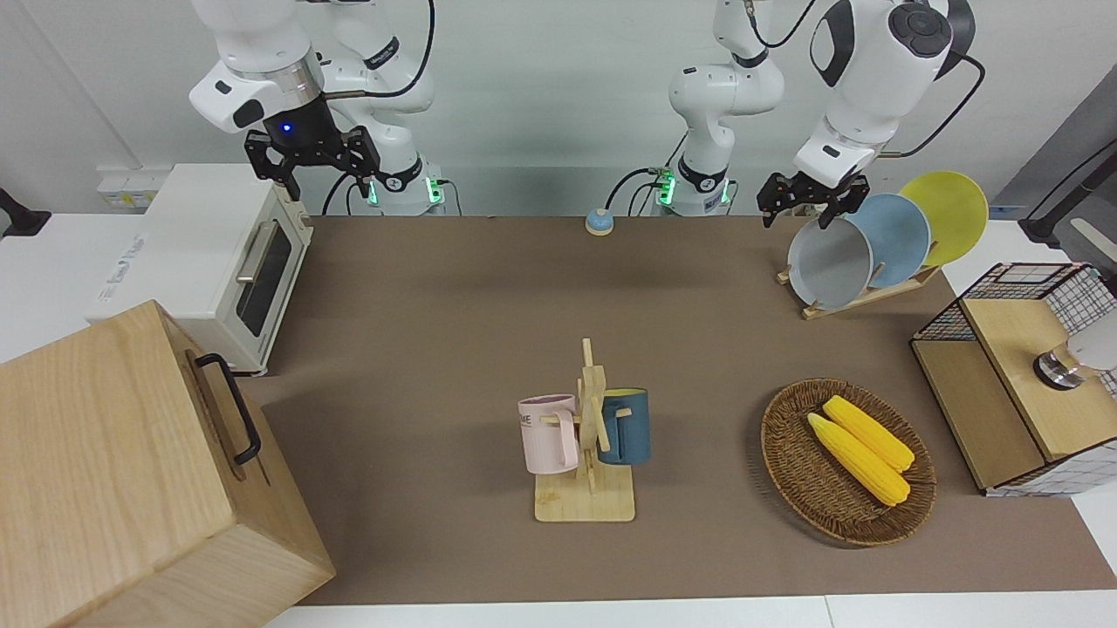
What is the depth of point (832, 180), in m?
0.679
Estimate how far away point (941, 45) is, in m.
0.573
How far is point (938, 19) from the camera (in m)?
0.578
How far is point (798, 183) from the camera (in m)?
0.785
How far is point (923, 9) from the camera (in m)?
0.582
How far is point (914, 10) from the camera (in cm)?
58.3
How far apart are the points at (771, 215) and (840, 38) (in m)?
0.271
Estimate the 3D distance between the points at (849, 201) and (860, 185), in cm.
4.6
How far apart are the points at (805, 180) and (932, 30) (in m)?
0.230
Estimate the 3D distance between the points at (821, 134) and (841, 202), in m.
0.185
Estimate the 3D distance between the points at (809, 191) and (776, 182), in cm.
5.2
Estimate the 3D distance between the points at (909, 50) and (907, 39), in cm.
1.1
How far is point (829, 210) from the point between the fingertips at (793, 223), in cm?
5.5
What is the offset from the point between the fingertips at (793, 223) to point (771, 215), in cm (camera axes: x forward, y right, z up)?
-3.1, -4.9, 0.7
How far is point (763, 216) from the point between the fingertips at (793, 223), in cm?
6.0
